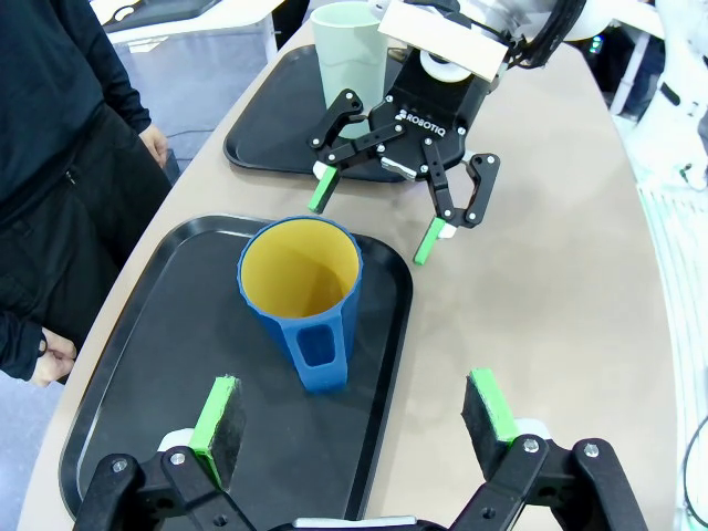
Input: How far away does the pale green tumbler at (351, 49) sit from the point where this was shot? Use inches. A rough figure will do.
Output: 15 in
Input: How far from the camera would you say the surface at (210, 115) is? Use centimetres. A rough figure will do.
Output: 210 cm
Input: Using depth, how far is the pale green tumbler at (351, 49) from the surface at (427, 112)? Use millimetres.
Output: 158 mm
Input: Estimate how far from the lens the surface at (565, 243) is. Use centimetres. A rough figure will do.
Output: 40 cm
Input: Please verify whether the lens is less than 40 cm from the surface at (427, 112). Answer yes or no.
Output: yes
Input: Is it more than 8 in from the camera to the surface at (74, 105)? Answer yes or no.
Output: yes
